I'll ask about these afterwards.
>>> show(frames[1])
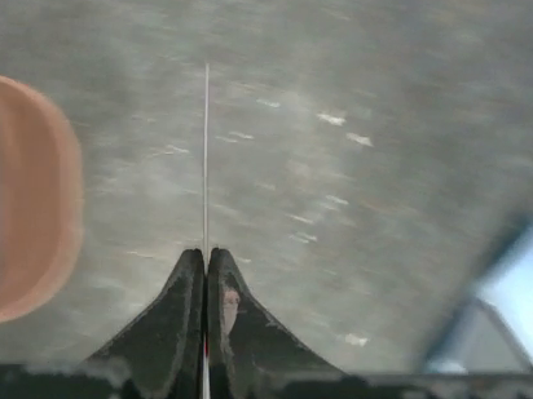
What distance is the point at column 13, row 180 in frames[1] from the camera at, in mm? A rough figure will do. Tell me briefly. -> The depth is 251mm.
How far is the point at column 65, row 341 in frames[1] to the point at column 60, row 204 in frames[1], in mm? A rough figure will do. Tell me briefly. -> Around 76mm.
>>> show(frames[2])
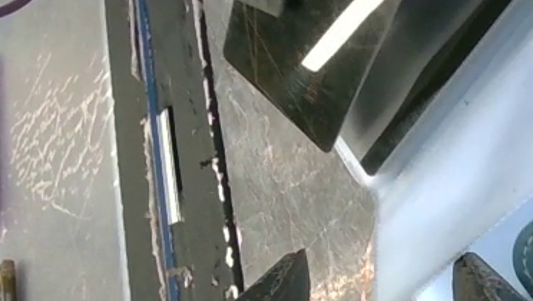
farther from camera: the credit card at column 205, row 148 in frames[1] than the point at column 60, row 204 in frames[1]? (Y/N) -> Y
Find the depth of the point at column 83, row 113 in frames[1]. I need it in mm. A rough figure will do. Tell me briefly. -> Approximately 273mm.
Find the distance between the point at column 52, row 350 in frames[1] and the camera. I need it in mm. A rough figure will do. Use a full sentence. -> The point at column 52, row 350 in frames[1] sits about 270mm away.
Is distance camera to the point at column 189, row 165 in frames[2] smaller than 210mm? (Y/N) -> N
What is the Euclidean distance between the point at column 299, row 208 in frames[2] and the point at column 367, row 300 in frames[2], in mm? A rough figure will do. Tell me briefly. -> ~56mm
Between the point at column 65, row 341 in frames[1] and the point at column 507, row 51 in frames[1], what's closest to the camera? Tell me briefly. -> Should be the point at column 65, row 341 in frames[1].
